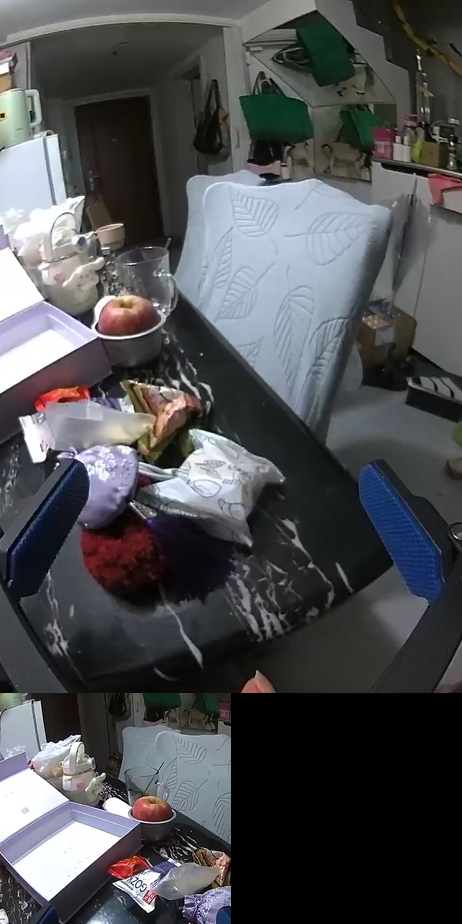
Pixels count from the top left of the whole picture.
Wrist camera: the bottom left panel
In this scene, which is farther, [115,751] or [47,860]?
[115,751]

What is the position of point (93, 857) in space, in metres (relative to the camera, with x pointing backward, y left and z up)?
(-0.364, 0.043, -0.094)

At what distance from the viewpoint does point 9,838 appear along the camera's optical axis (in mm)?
369

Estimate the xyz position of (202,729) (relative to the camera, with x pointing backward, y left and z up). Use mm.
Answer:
(-2244, -1109, 1132)

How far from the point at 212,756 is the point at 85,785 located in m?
0.395

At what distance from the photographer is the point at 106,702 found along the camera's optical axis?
9.391 feet

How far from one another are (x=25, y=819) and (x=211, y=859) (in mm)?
395

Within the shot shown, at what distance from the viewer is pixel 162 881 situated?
8.14 inches

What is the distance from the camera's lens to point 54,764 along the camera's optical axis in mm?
573

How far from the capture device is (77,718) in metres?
3.617

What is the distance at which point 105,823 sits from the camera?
42.6 centimetres

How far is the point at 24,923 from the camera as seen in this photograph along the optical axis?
24.2 centimetres

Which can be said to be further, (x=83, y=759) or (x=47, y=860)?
(x=83, y=759)

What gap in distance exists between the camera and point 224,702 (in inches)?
54.03

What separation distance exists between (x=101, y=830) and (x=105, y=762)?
318.4 centimetres

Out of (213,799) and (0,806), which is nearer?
(0,806)

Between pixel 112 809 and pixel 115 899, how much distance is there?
0.259 meters
